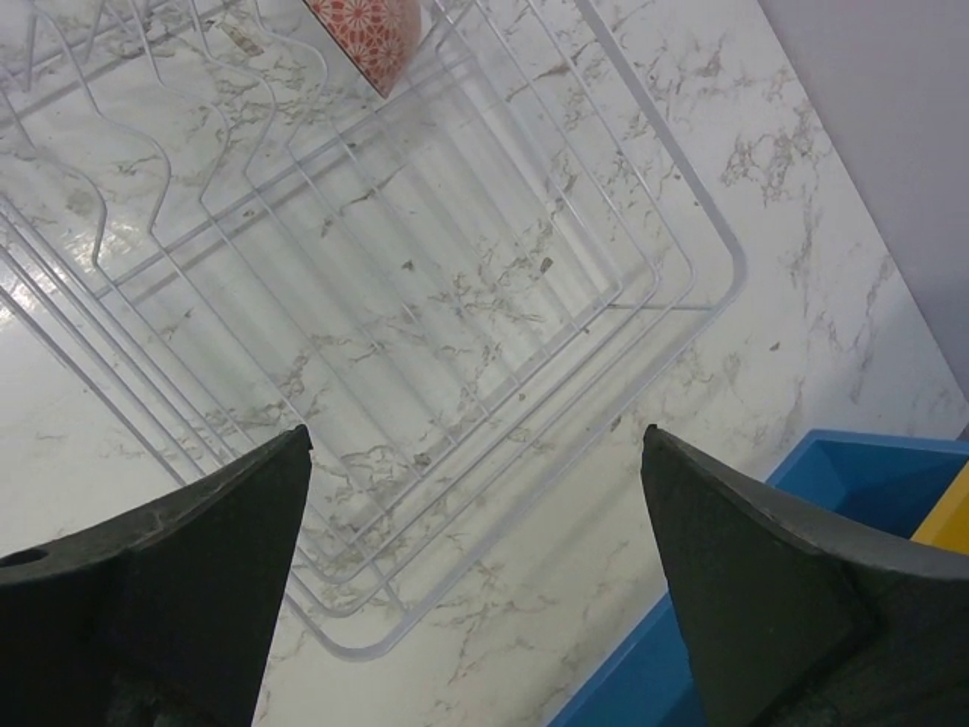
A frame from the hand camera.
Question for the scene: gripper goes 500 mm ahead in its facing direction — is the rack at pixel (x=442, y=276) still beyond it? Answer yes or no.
No
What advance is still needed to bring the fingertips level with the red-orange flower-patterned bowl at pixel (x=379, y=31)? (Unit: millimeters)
219 mm
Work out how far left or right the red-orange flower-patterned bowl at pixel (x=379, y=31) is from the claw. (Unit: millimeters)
Left 45 mm
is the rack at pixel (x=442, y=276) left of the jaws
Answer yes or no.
Yes
